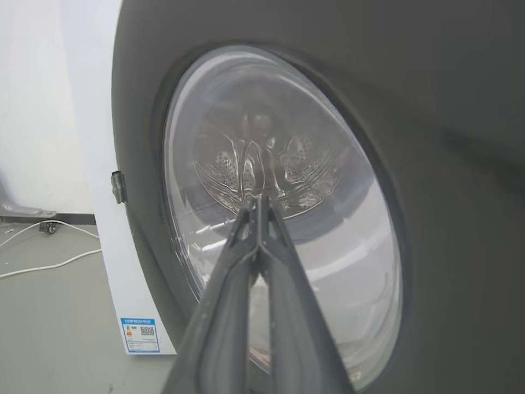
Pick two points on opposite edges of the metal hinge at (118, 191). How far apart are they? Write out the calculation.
Actual span ~ 4.8 cm
Edge pixels: (116, 171), (120, 203)
Span in the image = sqrt((120 - 116)**2 + (203 - 171)**2) = 32 px
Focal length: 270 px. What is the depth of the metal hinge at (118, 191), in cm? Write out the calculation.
Distance = focal length * actual span / span in the image = 270 * 4.8 / 32 = 40.5 cm
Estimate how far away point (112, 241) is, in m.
0.46
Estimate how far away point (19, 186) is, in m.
0.99
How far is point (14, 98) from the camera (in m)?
0.87
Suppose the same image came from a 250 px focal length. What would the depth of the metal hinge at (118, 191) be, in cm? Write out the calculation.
Distance = focal length * actual span / span in the image = 250 * 4.8 / 32 = 37.5 cm
